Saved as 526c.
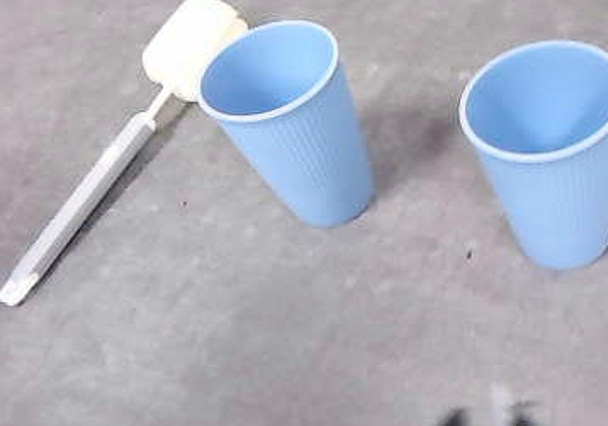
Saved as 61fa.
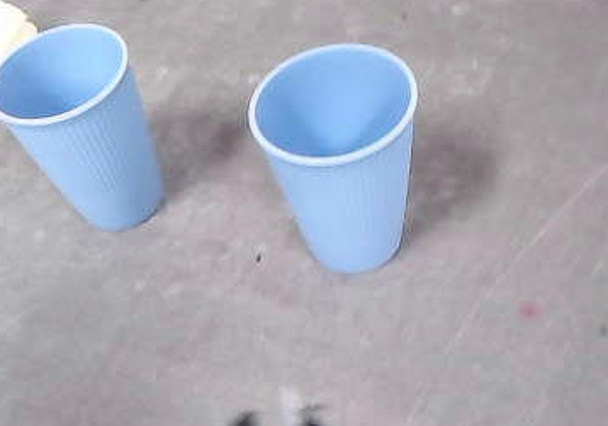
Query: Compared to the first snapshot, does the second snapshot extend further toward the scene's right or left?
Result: Right
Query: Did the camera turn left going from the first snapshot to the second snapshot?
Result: No
